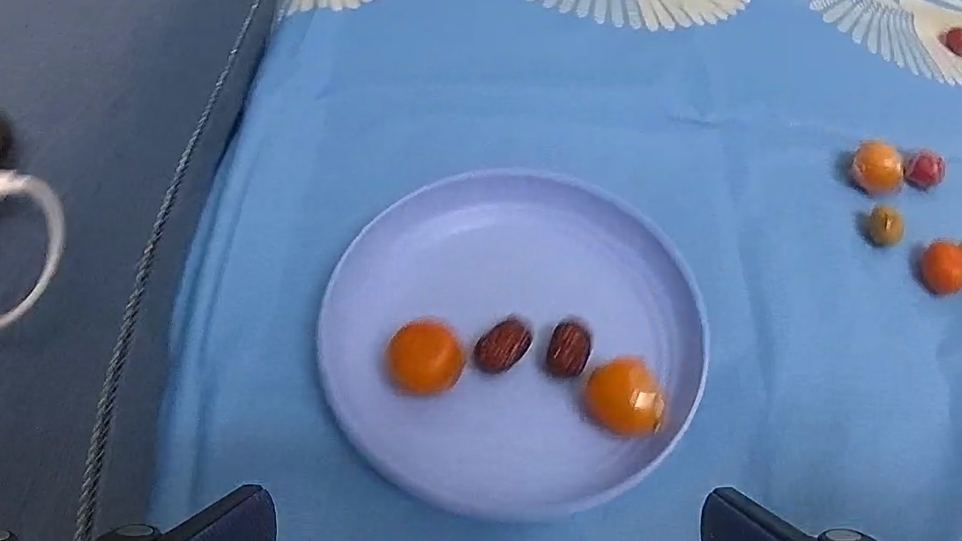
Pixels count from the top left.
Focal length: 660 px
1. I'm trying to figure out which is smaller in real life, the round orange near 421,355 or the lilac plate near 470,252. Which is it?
The round orange.
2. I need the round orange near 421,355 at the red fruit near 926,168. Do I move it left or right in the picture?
Right.
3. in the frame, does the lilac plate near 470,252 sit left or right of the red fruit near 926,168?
Left.
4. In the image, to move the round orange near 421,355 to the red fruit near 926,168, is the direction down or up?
Up.
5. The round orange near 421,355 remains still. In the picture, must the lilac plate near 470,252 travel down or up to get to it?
Down.
